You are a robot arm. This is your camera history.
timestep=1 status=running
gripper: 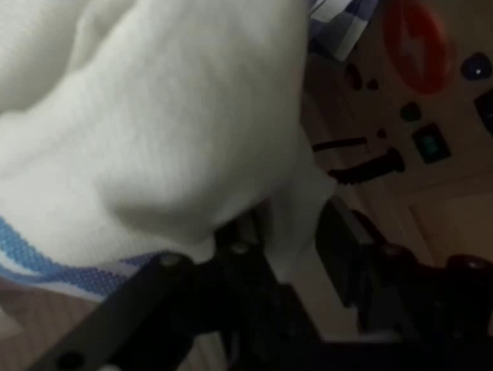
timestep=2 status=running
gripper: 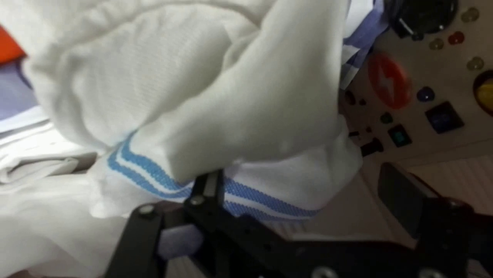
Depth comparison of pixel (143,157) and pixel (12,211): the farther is pixel (12,211).
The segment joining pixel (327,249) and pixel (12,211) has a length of 247 mm.
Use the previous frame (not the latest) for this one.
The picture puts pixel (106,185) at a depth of 119 mm.
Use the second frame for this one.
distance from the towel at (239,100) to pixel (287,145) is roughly 34 mm
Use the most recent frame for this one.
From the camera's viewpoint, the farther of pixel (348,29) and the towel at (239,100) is pixel (348,29).
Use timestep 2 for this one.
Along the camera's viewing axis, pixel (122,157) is 140 mm out.
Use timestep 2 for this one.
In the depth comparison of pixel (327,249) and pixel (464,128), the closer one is pixel (327,249).
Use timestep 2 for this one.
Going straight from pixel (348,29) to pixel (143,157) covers 127 mm.
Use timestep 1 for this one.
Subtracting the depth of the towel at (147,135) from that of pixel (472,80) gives 45 mm.
